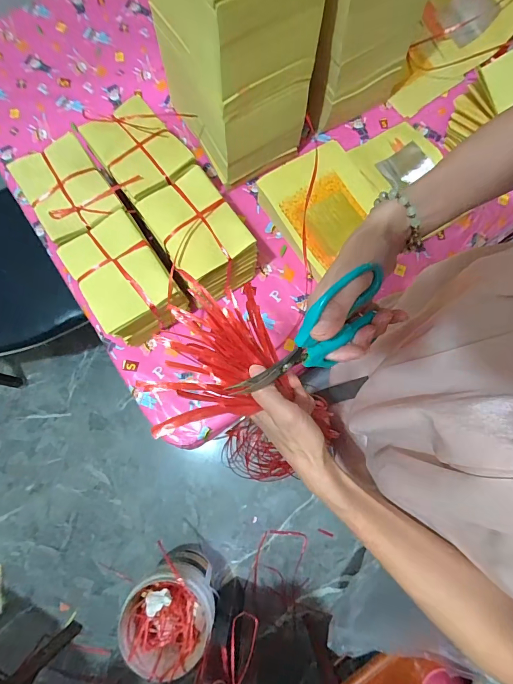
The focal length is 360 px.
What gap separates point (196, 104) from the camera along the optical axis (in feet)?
1.995

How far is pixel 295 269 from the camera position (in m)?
0.661

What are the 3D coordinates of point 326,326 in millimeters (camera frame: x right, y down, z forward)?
(51, -11, 263)

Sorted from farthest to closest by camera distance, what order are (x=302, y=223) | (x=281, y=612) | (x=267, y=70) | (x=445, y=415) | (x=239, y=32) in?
(x=281, y=612) → (x=302, y=223) → (x=267, y=70) → (x=239, y=32) → (x=445, y=415)

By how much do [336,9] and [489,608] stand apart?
708 mm

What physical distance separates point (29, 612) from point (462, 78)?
6.099 feet

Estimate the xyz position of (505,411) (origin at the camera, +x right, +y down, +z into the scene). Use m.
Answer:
(0.145, 0.040, 0.210)

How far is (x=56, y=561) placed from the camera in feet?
3.994

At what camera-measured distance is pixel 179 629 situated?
3.364ft

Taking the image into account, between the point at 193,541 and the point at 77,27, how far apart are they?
4.720ft

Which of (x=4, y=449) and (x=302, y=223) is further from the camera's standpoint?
(x=4, y=449)

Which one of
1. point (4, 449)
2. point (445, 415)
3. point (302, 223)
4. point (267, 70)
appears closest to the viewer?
point (445, 415)

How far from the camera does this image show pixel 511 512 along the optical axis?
0.622ft

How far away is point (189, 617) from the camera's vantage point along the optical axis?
1033mm

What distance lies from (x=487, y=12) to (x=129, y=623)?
163.0 cm

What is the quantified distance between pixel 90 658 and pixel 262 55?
1.636m

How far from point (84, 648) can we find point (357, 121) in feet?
5.454

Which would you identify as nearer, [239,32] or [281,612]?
[239,32]

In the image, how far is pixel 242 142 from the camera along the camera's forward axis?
0.595m

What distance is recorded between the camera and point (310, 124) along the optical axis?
2.152 ft

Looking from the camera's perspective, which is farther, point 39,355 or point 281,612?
point 39,355

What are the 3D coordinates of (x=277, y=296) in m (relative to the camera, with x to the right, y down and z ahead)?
(0.038, -0.082, 0.650)

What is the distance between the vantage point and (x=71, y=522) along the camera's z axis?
124.3 cm
